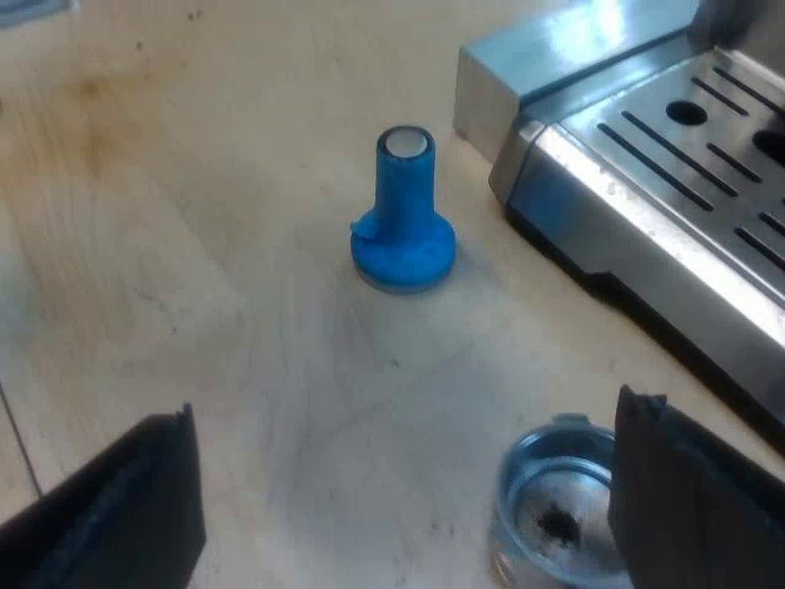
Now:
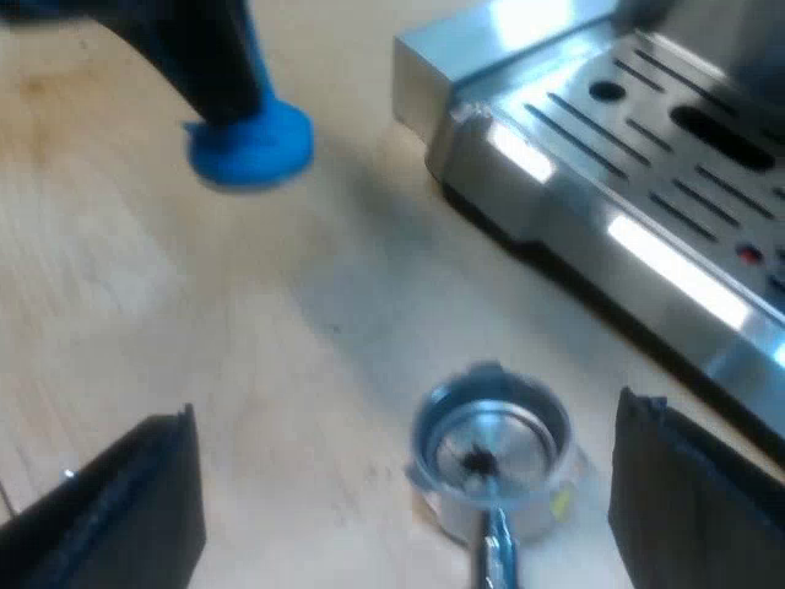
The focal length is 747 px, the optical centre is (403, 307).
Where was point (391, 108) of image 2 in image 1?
[452, 120]
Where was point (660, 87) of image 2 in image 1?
[742, 110]
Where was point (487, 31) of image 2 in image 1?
[557, 42]
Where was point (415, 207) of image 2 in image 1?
[476, 228]
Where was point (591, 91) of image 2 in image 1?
[669, 111]
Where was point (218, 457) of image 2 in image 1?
[275, 494]
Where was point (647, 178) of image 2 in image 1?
[732, 210]
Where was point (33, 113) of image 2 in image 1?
[86, 119]
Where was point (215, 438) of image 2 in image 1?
[271, 474]
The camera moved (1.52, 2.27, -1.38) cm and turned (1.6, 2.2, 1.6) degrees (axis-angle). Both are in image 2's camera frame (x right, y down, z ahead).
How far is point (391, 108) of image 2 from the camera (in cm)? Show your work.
In image 1: (452, 120)
Lens distortion: small
Without the rotation = (452, 120) rotated by (-1.6, -2.2, -1.6) degrees = (418, 141)
Parallax in y = 141 - 108 = 33 px
Pixels from centre = 141 - 307 = -166 px
Depth = (focal length · move down - pixels from centre · move ahead) / parallax = (747 · 2.27 - (-166) · (-1.38)) / 33 = (1695.69 - 229.08) / 33 = 1466.61 / 33 = 44.4 cm
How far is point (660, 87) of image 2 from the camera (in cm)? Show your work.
In image 1: (742, 110)
Lens distortion: small
Without the rotation = (742, 110) rotated by (-1.6, -2.2, -1.6) degrees = (701, 126)
Parallax in x = 701 - 660 = 41 px
Pixels from centre = 701 - 403 = 298 px
Depth = (focal length · move right - pixels from centre · move ahead) / parallax = (747 · 1.52 - 298 · (-1.38)) / 41 = (1135.44 - (-411.24)) / 41 = 1546.68 / 41 = 37.7 cm
